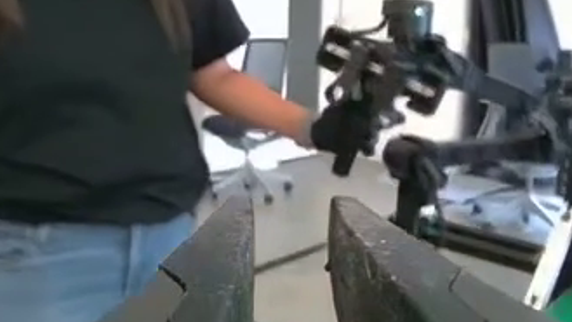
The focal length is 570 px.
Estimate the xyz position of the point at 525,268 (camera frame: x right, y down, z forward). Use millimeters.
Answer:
(333, 149, 812)

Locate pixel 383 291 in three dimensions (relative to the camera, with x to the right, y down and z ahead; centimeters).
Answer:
(1.3, 1.8, 7.8)

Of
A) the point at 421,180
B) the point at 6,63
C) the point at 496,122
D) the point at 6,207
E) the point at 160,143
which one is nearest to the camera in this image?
the point at 6,63

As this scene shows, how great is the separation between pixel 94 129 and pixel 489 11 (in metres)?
4.173

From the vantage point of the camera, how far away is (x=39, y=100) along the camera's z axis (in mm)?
621

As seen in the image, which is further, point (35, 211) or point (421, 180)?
point (421, 180)

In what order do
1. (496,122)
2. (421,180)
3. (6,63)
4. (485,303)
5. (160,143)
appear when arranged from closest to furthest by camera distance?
(485,303) < (6,63) < (160,143) < (421,180) < (496,122)

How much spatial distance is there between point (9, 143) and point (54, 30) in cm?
14.0

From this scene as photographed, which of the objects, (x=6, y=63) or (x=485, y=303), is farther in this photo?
(x=6, y=63)

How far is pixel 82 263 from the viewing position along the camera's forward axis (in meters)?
0.704

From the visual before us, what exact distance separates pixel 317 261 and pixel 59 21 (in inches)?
101.92

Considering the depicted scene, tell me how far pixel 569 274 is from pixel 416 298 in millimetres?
779

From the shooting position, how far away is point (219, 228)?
0.090 metres

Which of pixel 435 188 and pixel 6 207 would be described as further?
pixel 435 188

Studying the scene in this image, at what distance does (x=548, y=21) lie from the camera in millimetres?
4318

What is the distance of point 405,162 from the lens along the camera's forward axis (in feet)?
2.920

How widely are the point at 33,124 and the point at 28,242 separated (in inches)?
5.94

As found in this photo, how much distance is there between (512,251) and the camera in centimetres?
83.4

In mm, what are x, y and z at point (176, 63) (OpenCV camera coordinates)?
(-142, -126, 717)

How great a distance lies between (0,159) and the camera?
2.070ft

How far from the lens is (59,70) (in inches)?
24.39

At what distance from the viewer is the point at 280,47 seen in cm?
401.8

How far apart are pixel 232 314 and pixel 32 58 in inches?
24.31
